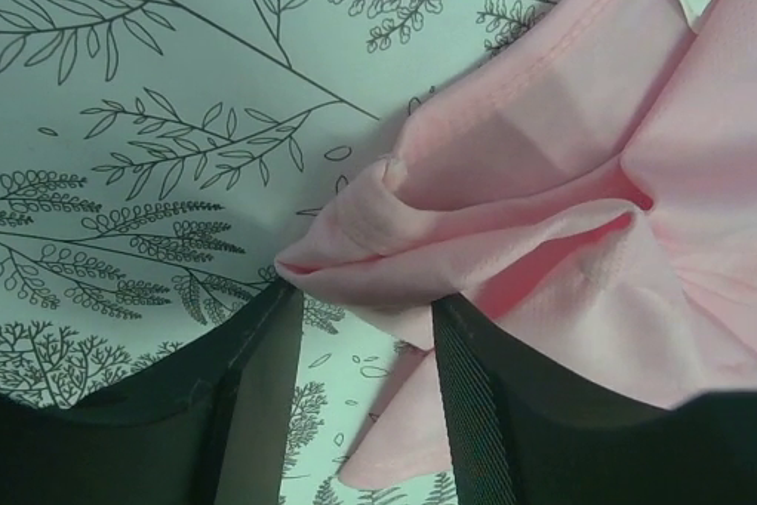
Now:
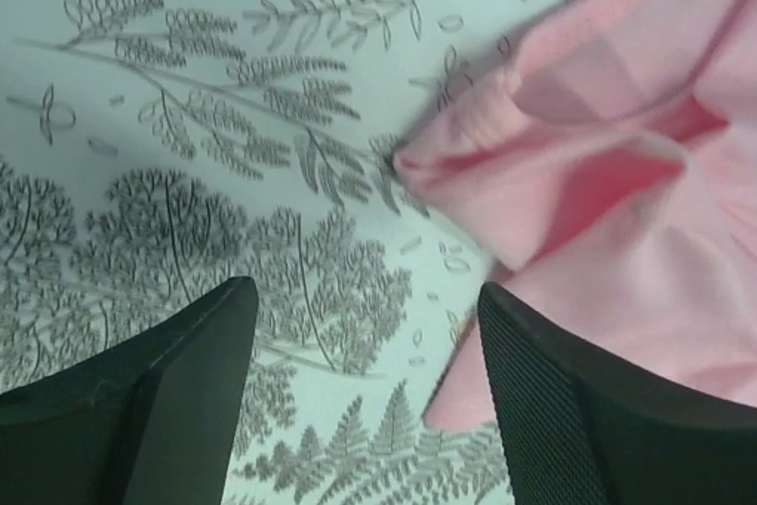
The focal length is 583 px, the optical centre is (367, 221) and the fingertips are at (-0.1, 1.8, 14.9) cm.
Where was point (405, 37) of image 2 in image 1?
[286, 172]
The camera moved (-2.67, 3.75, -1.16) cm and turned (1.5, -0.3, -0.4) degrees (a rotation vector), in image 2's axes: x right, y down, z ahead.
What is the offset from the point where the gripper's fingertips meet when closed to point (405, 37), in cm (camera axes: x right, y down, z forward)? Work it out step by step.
Same point in image 1: (286, 172)
Lens distortion: small
Corrected for the turn = (286, 172) rotated by (-1.5, 0.3, 0.4) degrees = (290, 187)
Shift in y = 187 - 37 = 150 px
Pixels from centre = 187 - 221 = -34 px
Depth = (focal length * move down - pixels from centre * move ahead) / shift = (583 * 3.75 - (-34) * (-1.16)) / 150 = (2186.25 - 39.44) / 150 = 2146.81 / 150 = 14.3 cm
Right of the camera = (x - centre x) * depth / focal length = (405 - 367) * 14.3 / 583 = 0.9 cm
Down from the camera = (y - centre y) * depth / focal length = (37 - 221) * 14.3 / 583 = -4.5 cm
From the fingertips = (right, down, depth) - fingertips = (0.9, -4.5, 14.3) - (-0.1, 1.8, 14.9) = (1.0, -6.3, -0.6) cm
Between the fingers? no
